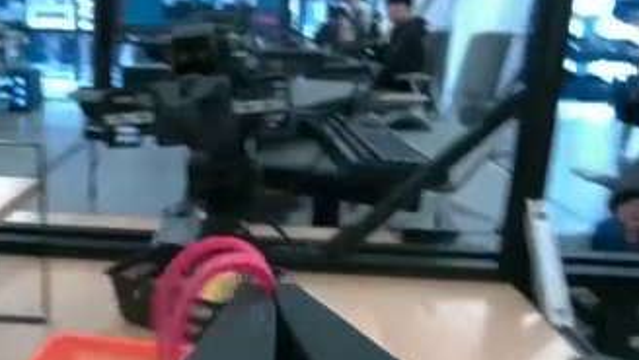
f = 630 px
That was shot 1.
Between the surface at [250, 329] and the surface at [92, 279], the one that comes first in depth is the surface at [250, 329].
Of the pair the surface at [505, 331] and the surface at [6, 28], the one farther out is the surface at [6, 28].
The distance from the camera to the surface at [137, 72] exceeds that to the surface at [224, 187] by 46.2 cm.
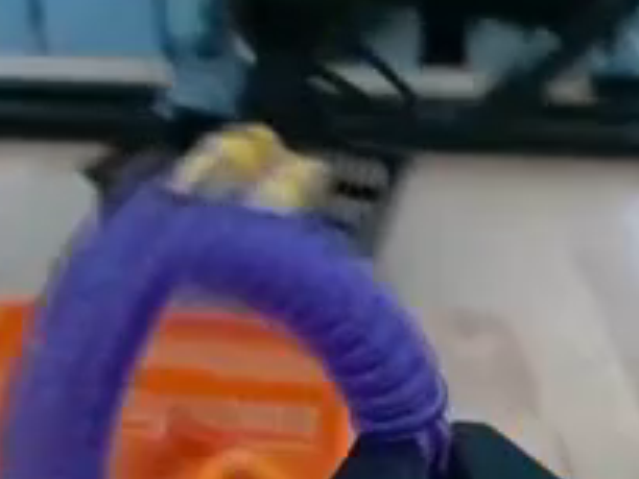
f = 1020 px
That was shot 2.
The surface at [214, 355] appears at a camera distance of 42.6 cm.
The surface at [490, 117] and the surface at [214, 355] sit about 37.3 cm from each other.
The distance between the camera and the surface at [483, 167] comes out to 70.8 cm.
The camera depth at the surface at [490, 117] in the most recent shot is 73.0 cm.
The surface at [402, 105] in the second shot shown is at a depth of 74.2 cm.
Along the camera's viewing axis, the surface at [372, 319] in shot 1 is 68.7 cm out.
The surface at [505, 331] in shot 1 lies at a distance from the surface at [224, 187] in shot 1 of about 34.6 cm.
